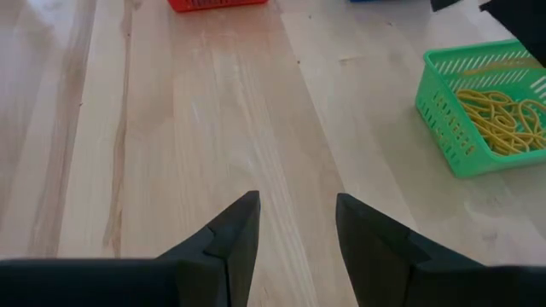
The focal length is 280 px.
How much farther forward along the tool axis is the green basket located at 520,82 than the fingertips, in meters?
approximately 0.199 m
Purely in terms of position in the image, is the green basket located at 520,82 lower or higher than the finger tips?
higher
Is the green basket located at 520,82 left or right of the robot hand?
right
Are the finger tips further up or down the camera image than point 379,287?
up
